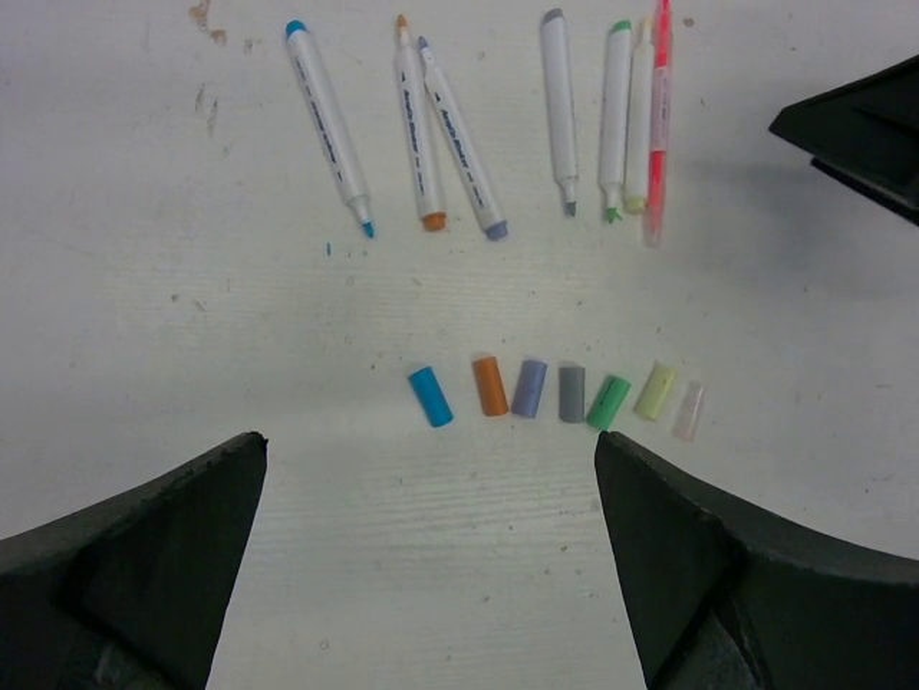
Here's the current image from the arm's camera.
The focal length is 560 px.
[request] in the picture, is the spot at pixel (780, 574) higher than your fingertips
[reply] No.
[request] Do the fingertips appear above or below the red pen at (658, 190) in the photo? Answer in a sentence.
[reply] In the photo, the fingertips are below the red pen at (658, 190).
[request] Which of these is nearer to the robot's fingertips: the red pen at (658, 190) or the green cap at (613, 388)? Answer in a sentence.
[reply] Between the red pen at (658, 190) and the green cap at (613, 388), my fingertips are closest to the green cap.
